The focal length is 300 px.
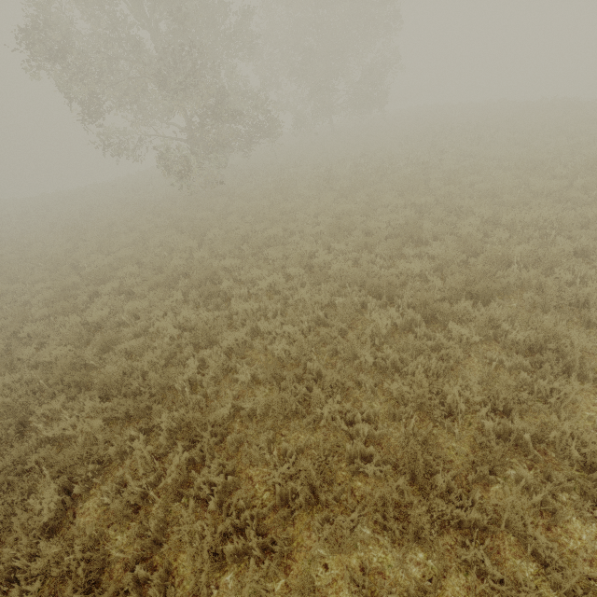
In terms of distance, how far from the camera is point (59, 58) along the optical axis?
12344mm

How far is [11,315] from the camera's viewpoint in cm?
879

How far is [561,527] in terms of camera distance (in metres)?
3.17

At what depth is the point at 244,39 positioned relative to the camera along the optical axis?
57.3 feet

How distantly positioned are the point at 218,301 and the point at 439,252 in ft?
19.1

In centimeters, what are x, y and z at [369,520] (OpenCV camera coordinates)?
(84, 263, 353)

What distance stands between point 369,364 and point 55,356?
6.68m

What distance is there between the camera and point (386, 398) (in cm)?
471

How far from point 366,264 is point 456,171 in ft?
25.7

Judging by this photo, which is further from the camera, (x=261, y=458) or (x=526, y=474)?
(x=261, y=458)

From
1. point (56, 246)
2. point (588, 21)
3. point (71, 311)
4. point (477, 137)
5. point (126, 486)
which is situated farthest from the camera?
point (588, 21)

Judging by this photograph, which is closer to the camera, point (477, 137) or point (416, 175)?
point (416, 175)

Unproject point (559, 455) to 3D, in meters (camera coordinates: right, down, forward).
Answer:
(3.12, 1.88, 3.57)

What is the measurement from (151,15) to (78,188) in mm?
19851

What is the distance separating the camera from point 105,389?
18.8 feet

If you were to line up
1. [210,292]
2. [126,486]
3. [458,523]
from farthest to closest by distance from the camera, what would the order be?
1. [210,292]
2. [126,486]
3. [458,523]

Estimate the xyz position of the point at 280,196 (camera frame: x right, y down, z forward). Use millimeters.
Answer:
(-842, -4729, 13820)

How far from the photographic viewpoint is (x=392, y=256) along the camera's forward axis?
8031mm

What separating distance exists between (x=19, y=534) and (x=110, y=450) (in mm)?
1221

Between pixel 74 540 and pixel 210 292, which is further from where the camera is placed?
pixel 210 292

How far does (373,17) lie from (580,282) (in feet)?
90.6

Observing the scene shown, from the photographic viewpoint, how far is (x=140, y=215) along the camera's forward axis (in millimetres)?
16344
